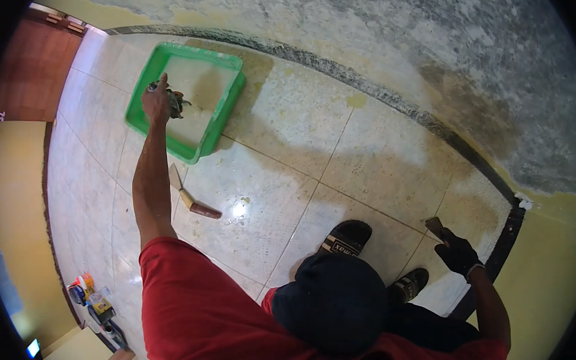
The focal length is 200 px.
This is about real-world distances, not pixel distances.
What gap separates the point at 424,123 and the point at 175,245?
653 mm

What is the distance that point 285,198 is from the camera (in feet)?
1.917

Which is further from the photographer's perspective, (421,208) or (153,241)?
(421,208)

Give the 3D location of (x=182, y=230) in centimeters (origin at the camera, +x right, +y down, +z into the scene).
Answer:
(-37.8, 18.0, 64.3)

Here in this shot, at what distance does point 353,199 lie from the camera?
557mm

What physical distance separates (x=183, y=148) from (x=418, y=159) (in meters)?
0.683

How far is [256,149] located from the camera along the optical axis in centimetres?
57.8

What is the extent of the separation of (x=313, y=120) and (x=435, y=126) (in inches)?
14.30

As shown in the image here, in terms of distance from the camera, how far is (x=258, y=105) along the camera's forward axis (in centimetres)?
56.4

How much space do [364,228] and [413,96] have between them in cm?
37.8

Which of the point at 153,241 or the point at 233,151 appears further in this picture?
the point at 233,151

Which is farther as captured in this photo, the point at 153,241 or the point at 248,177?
the point at 248,177

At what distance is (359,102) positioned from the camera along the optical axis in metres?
0.528

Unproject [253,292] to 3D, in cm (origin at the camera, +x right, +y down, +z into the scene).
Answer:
(-12.4, 39.9, 63.6)

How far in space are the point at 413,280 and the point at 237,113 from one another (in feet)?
2.526

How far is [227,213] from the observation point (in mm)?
612

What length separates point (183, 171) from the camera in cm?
62.9

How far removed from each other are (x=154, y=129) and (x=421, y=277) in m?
0.849

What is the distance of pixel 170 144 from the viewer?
511 mm

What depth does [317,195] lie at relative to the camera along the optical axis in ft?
1.874

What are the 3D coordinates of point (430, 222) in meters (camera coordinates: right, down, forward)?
(0.401, 0.120, 0.461)
